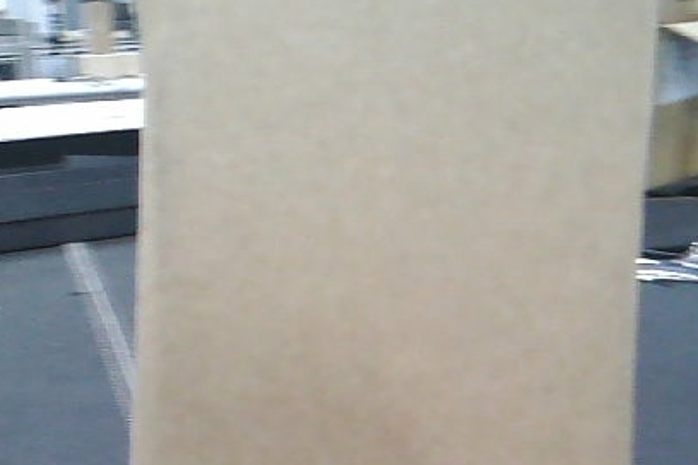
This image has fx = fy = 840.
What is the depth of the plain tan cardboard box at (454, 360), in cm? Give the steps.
True span ≈ 4.8 cm
Edges: (137, 353), (633, 364)
Span in the image = √((633 - 137)² + (364 - 353)²) = 496 px
Depth = focal length · true span / span in the image = 840 · 4.8 / 496 = 8.1 cm
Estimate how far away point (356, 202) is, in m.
0.080
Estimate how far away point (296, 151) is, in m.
0.080
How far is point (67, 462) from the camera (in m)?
0.621
